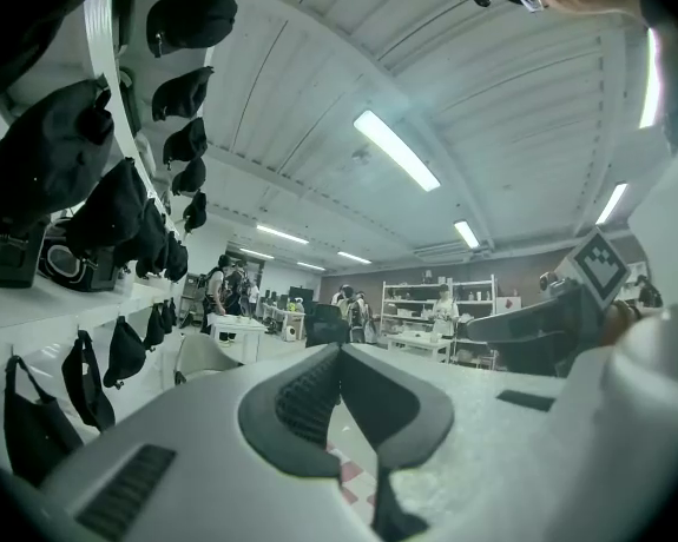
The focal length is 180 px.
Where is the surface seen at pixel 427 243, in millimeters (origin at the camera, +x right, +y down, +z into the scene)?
(2245, -682, 4213)

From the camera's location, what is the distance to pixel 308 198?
2.631 m

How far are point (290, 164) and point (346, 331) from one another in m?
2.251

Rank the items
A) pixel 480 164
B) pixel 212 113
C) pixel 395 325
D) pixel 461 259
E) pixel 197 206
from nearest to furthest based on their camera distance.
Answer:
pixel 197 206
pixel 212 113
pixel 480 164
pixel 461 259
pixel 395 325

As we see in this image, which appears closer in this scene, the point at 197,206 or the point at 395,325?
the point at 197,206

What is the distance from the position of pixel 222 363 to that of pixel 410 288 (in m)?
4.631

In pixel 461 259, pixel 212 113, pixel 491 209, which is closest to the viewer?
pixel 212 113

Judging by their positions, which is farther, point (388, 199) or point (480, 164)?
point (388, 199)

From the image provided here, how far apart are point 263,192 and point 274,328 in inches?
150.68

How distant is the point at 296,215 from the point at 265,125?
2111mm

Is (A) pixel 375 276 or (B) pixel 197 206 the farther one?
(A) pixel 375 276

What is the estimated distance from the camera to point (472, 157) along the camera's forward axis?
1.525 meters

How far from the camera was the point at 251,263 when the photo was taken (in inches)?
186.83

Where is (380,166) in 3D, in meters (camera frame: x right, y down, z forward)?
(0.531, -1.317, 2.008)

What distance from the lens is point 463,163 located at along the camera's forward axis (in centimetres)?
164.4

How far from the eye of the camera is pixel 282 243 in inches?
188.95

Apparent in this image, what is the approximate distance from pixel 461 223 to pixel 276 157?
2.831m

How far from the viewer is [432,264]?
181.51 inches

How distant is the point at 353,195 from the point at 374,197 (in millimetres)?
345

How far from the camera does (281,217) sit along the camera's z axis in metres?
3.752

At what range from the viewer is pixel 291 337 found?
4462 mm

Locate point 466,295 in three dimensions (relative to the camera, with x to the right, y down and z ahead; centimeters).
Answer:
(287.3, 58.2, 354.6)

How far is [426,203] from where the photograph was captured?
2623mm
